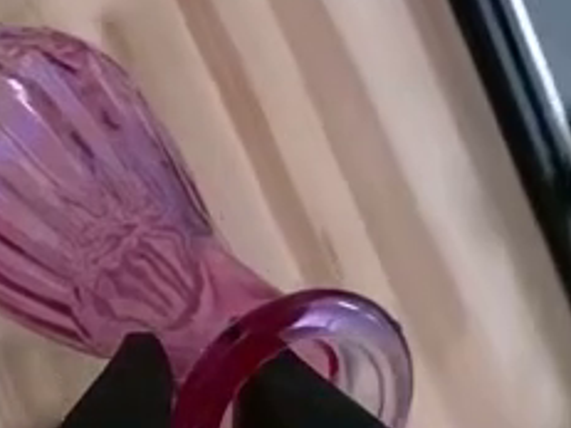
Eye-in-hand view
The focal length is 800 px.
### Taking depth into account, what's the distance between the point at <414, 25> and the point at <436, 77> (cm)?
3.0 centimeters

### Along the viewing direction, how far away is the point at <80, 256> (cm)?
13.7 centimeters

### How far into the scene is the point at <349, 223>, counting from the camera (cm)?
43.5 centimeters

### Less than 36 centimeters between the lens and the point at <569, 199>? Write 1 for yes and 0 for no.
0

